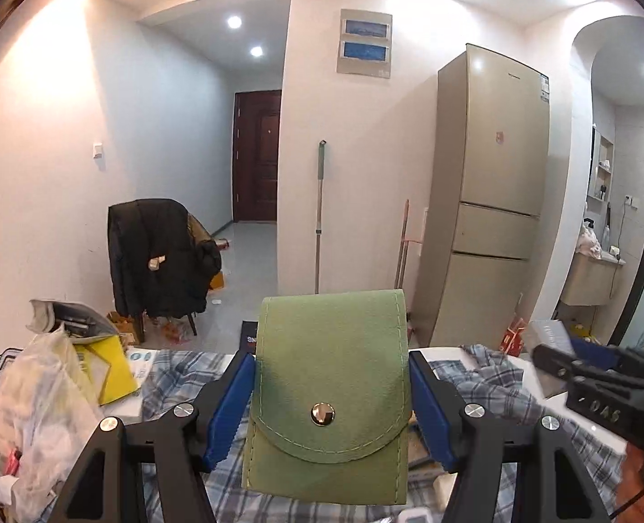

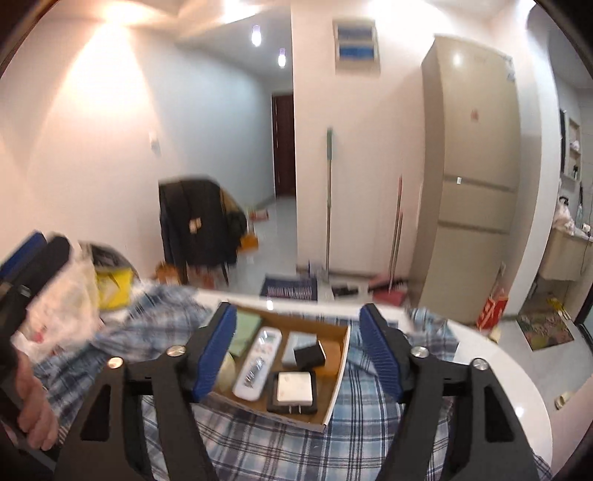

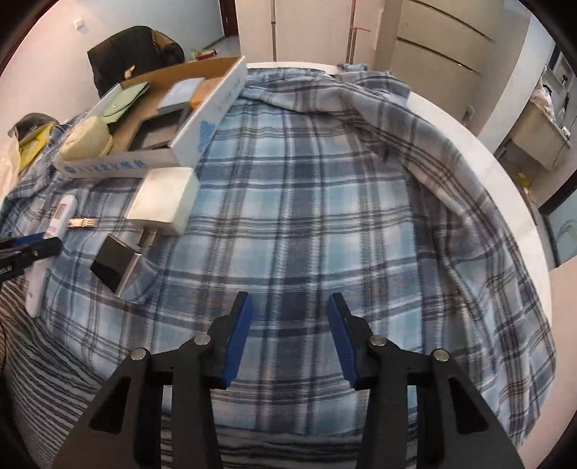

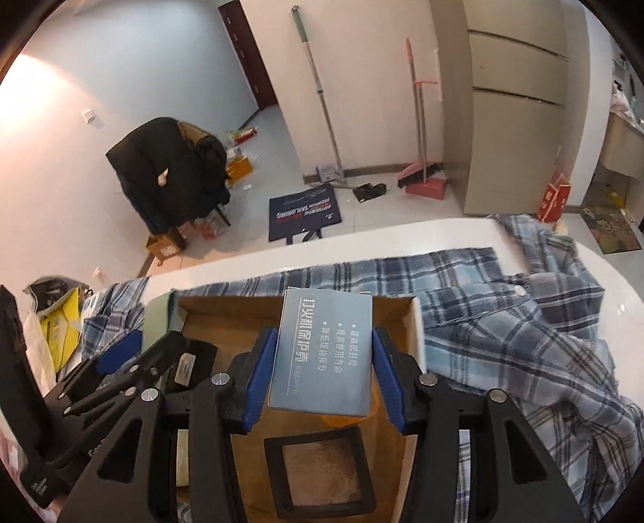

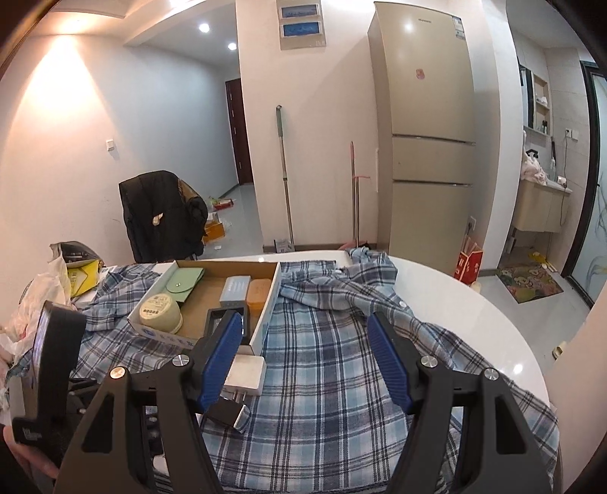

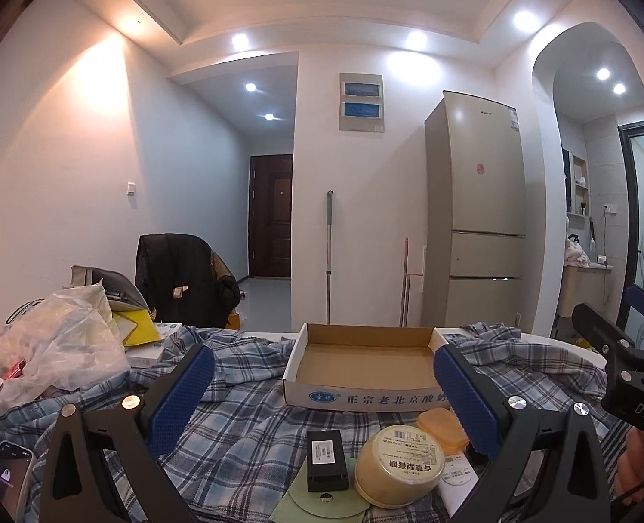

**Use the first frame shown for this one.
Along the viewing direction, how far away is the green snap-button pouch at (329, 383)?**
About 0.10 metres from the camera.

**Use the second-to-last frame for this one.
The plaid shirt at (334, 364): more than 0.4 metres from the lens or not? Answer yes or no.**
No

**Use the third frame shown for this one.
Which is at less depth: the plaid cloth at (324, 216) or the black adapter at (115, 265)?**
The closer one is the black adapter.

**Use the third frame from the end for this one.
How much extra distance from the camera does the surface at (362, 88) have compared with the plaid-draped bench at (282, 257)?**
That's about 0.79 metres.

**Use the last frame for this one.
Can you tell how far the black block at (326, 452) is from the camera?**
About 0.19 metres from the camera.

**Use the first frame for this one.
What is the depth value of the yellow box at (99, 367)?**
The camera is 0.35 metres from the yellow box at (99, 367).

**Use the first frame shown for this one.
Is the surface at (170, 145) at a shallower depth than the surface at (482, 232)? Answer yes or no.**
No

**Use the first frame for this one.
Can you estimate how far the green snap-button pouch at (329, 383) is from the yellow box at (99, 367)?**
Around 0.49 metres, point to point.

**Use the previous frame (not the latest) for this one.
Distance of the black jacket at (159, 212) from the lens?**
1.35 metres.

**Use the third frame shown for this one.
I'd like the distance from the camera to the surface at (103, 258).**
About 0.11 metres.

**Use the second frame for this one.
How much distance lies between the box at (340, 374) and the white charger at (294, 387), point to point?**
I'd say 0.06 metres.

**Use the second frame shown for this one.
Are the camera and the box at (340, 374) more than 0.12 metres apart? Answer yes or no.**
Yes

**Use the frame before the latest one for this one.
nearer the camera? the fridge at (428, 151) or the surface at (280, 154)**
The fridge at (428, 151) is the nearer one.

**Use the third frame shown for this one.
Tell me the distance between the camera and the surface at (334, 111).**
About 0.18 metres from the camera.

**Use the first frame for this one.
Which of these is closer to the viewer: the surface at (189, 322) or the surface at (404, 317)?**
That's the surface at (404, 317).

